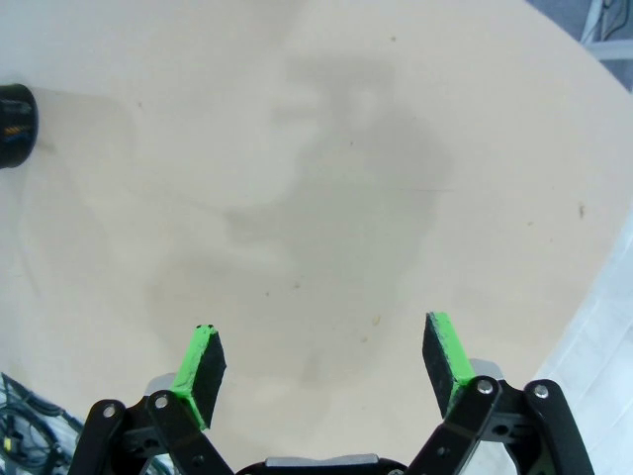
Operator: What's the z-distance of the spot at 73,426 from the camera? No need to be exact. Write numbers in words.
Robot: Five hundred twenty-one millimetres.
Operator: What's the z-distance of the spot at 519,100 from the camera? No need to be exact. Write numbers in words.
Robot: Two hundred forty-eight millimetres.
Operator: What's the z-distance of the spot at 535,166 from the camera? No need to be exact. Write numbers in words.
Robot: Two hundred sixty-eight millimetres.
Operator: What's the z-distance of the spot at 384,186 from the camera? No need to be exact. Write numbers in words.
Robot: Two hundred seventy millimetres.
Operator: What's the z-distance of the spot at 87,456 from the camera? No need to be exact. Write numbers in words.
Robot: Sixty-seven millimetres.
